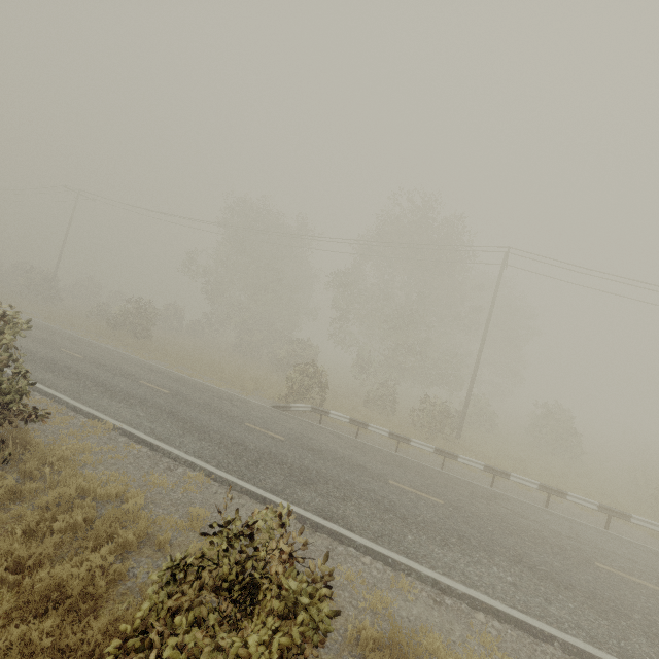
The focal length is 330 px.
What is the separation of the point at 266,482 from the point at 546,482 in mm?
14386

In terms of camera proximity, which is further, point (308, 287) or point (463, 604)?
point (308, 287)

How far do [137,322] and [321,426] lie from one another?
18217mm

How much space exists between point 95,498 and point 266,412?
869 cm

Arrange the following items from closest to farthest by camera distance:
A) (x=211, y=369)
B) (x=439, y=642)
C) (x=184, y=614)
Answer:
(x=184, y=614), (x=439, y=642), (x=211, y=369)

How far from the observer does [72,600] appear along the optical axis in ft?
14.8

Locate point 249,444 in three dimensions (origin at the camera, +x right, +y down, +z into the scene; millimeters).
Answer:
(-2713, 3904, 11203)

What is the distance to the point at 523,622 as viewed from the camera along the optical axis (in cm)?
642

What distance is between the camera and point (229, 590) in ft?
11.7

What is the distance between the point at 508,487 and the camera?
14.4 m

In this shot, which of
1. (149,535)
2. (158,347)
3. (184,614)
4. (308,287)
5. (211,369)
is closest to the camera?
(184,614)

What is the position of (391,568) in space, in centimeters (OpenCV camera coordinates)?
(135, 519, 714)

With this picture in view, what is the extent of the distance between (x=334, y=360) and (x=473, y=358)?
19399 mm

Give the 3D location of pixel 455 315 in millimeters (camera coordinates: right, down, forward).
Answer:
(11377, -1254, 29719)

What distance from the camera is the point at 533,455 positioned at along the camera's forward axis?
68.6 feet

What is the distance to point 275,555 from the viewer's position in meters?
3.59

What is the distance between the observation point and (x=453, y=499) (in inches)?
429

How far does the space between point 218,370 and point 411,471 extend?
14396mm

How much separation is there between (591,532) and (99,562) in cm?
1435

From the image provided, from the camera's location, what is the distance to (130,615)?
473 centimetres

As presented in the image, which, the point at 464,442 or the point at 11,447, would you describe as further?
the point at 464,442

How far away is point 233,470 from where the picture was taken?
9.34 m

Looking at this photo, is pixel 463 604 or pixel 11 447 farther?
pixel 11 447
